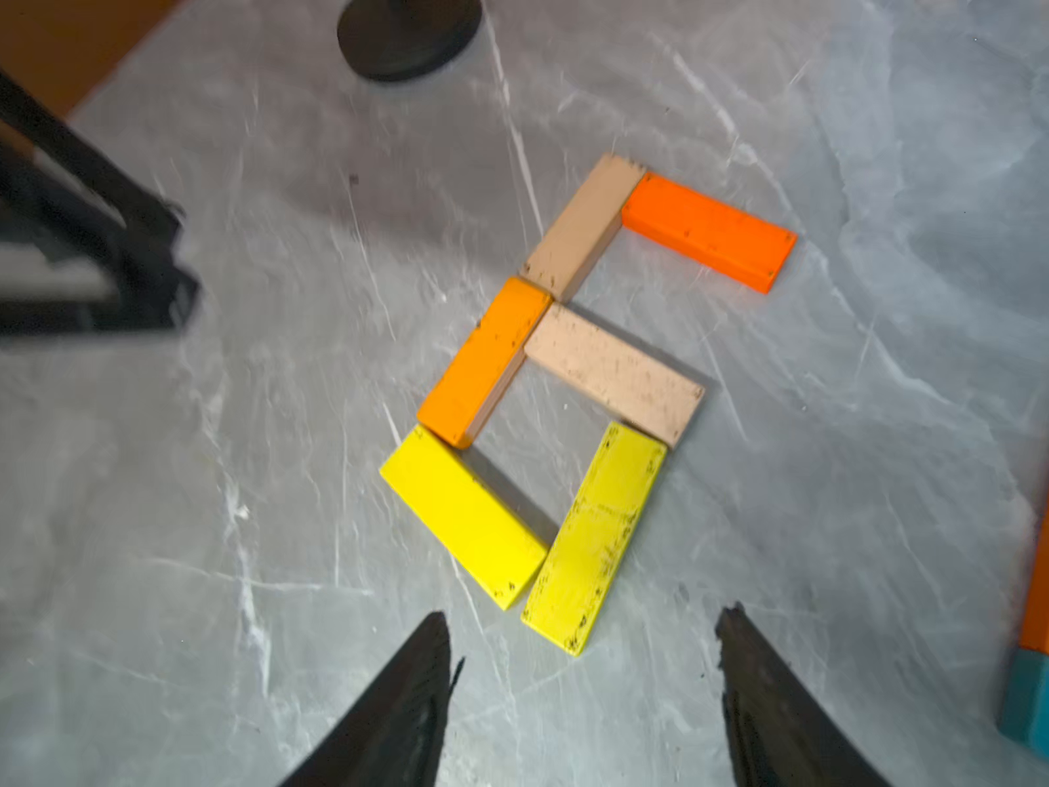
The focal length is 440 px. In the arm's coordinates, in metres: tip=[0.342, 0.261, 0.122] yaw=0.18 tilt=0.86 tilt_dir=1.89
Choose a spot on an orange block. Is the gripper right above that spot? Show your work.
Orange block: at (689, 222)
Where the gripper would land: (628, 606)
Offset right in the image: about 0.039 m
Offset up in the image: about 0.174 m
Image right, in the arm's axes = (cos(yaw), sin(yaw)) = (cos(0.18), sin(0.18)) = (0.984, 0.179)
Image up, in the arm's axes = (-sin(yaw), cos(yaw)) = (-0.179, 0.984)
Move = offset right * image right + offset up * image up = 0.039 * (0.984, 0.179) + 0.174 * (-0.179, 0.984) = (0.007, 0.178) m
New position = tip + move = (0.342, 0.261) + (0.007, 0.178) = (0.349, 0.439) m
Length of the move = sqrt(0.007^2 + 0.178^2) = 0.178 m
Lined up (within 0.02 m)? 0.178 >= 0.02, so no
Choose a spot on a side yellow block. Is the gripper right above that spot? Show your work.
Side yellow block: at (475, 526)
Where the gripper would land: (628, 606)
Offset right in the image: about -0.068 m
Offset up in the image: about 0.031 m
Image right, in the arm's axes = (cos(yaw), sin(yaw)) = (cos(0.18), sin(0.18)) = (0.984, 0.179)
Image up, in the arm's axes = (-sin(yaw), cos(yaw)) = (-0.179, 0.984)
Move = offset right * image right + offset up * image up = -0.068 * (0.984, 0.179) + 0.031 * (-0.179, 0.984) = (-0.072, 0.018) m
New position = tip + move = (0.342, 0.261) + (-0.072, 0.018) = (0.270, 0.279) m
Length of the move = sqrt((-0.072)^2 + 0.018^2) = 0.074 m
Lined up (within 0.02 m)? 0.074 >= 0.02, so no
